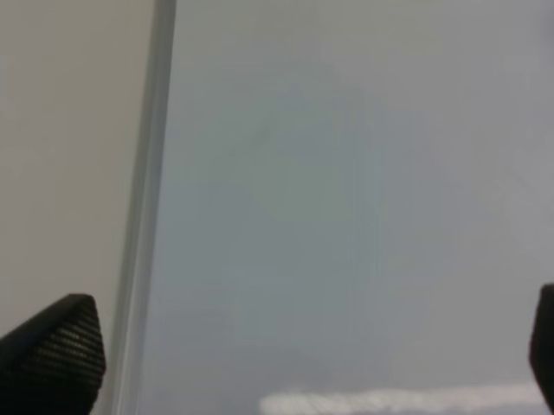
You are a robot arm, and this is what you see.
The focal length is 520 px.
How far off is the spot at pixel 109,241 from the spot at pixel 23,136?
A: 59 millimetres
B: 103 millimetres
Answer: B: 103 millimetres
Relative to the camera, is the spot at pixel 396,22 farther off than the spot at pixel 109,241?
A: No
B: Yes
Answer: B: Yes
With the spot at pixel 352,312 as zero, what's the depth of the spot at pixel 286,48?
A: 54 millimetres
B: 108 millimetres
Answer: B: 108 millimetres
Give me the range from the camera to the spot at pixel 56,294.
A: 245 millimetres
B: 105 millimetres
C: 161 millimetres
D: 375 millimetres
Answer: D: 375 millimetres
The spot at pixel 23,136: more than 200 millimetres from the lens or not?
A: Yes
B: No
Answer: A: Yes
